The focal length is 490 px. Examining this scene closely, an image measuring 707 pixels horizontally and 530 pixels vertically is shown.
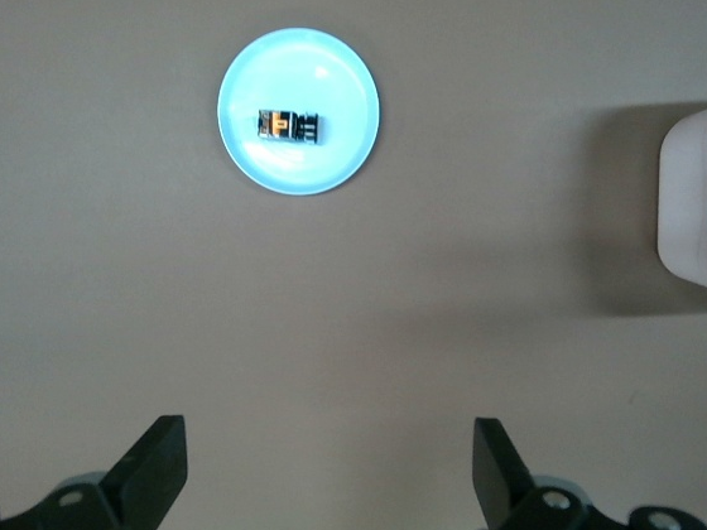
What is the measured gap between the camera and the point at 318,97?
574 millimetres

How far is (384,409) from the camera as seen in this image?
2.060 ft

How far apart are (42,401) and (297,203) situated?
41.5 cm

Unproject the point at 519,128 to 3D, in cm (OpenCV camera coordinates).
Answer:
(19.9, -16.4, 58.1)

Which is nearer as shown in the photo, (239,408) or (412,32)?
(412,32)

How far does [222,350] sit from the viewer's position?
61.8 cm

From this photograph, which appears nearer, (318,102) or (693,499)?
(318,102)

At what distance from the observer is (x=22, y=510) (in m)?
0.65

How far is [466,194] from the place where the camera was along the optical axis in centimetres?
59.2

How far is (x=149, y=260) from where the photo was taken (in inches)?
23.74

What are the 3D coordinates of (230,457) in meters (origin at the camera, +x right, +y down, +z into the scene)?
(-0.160, 0.250, 0.637)

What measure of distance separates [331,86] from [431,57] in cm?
12.2

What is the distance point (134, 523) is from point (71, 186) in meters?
0.57

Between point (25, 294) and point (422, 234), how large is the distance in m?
0.50

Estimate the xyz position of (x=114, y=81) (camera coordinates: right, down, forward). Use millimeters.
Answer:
(-282, -217, 574)

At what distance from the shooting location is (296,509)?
64.7 centimetres

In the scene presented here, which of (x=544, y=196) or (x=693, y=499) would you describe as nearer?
(x=544, y=196)

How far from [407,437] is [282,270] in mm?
269

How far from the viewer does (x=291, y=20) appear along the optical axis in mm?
566

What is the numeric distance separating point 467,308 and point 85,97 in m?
0.53

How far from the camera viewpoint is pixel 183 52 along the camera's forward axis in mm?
570
